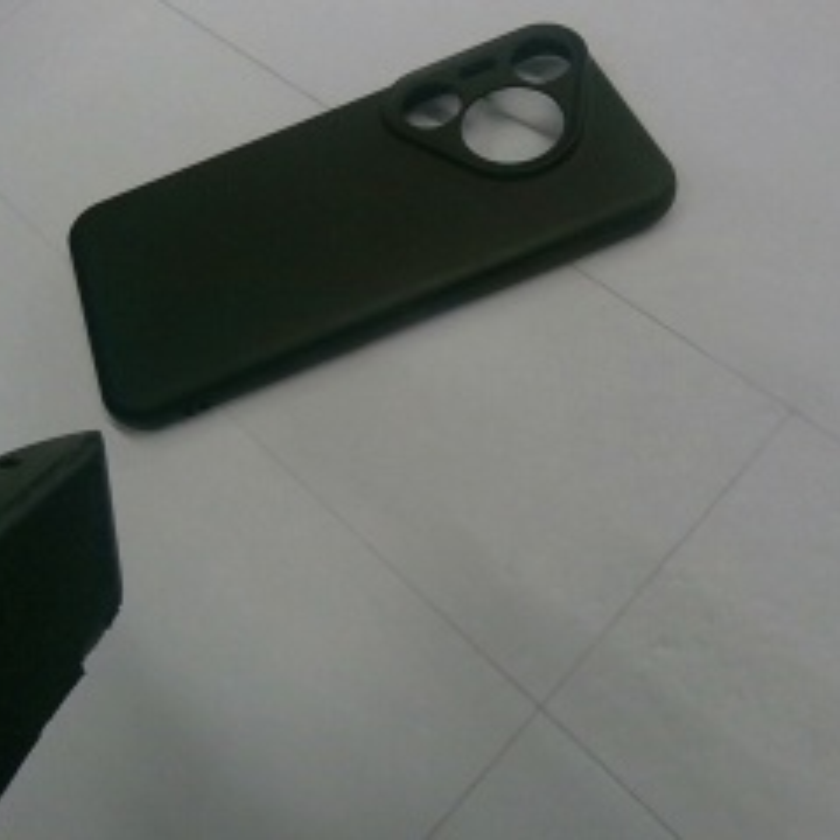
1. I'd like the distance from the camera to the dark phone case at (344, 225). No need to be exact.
21 cm from the camera.
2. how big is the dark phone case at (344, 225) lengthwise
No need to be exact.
About 16 cm.
